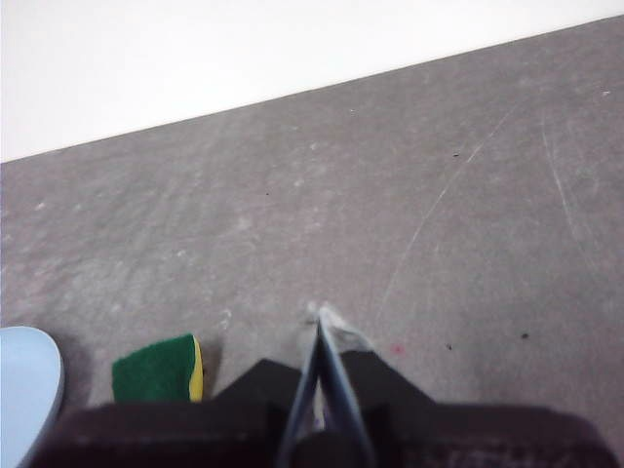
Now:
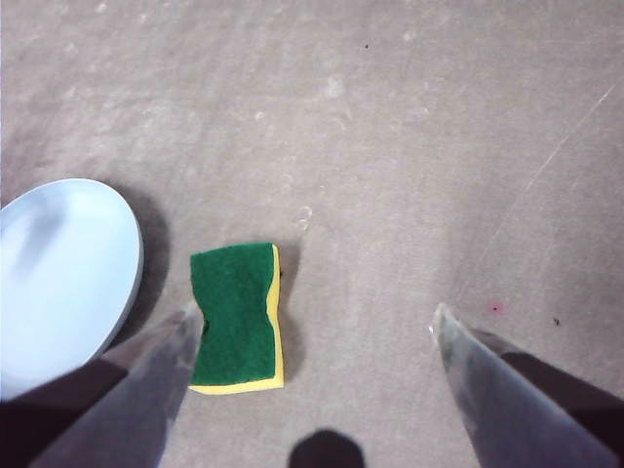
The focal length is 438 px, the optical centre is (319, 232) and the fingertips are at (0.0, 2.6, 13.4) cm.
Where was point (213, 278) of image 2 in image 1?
[134, 375]
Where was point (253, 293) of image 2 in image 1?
[175, 383]
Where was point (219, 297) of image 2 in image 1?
[141, 390]
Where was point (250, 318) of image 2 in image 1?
[172, 402]
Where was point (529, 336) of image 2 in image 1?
[430, 364]
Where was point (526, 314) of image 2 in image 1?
[424, 348]
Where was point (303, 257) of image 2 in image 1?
[225, 352]
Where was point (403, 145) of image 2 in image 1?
[303, 250]
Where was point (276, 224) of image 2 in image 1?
[198, 330]
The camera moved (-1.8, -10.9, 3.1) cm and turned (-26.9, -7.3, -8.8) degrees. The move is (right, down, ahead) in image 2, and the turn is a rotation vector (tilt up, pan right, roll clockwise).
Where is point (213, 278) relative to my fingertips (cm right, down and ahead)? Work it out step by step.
In image 1: (134, 375)
Lens distortion: small
With the camera's turn undone = (134, 375) rotated by (26.9, 7.3, 8.8) degrees = (198, 139)
Shift in y = 139 - 278 = -139 px
Pixels from centre = 139 - 232 = -93 px
Depth = (focal length * move down - pixels from centre * move ahead) / shift = (438 * (-10.9) - (-93) * 3.1) / (-139) = (-4774.2 - (-288.3)) / (-139) = -4485.9 / (-139) = 32.3 cm
Right of the camera = (x - centre x) * depth / focal length = (213 - 319) * 32.3 / 438 = -7.8 cm
Down from the camera = (y - centre y) * depth / focal length = (278 - 232) * 32.3 / 438 = 3.4 cm
From the fingertips = (right, down, depth) - fingertips = (-7.8, 3.4, 32.3) - (0.0, 2.6, 13.4) = (-7.8, 0.8, 18.9) cm
Between the fingers? no
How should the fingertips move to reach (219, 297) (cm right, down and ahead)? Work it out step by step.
In image 1: (141, 390)
Lens distortion: small
With the camera's turn undone = (141, 390) rotated by (26.9, 7.3, 8.8) degrees = (204, 154)
Shift in y = 154 - 297 = -143 px
Pixels from centre = 154 - 232 = -78 px
Depth = (focal length * move down - pixels from centre * move ahead) / shift = (438 * (-10.9) - (-78) * 3.1) / (-143) = (-4774.2 - (-241.8)) / (-143) = -4532.4 / (-143) = 31.7 cm
Right of the camera = (x - centre x) * depth / focal length = (219 - 319) * 31.7 / 438 = -7.2 cm
Down from the camera = (y - centre y) * depth / focal length = (297 - 232) * 31.7 / 438 = 4.7 cm
From the fingertips = (right, down, depth) - fingertips = (-7.2, 4.7, 31.7) - (0.0, 2.6, 13.4) = (-7.2, 2.1, 18.3) cm
Between the fingers? no
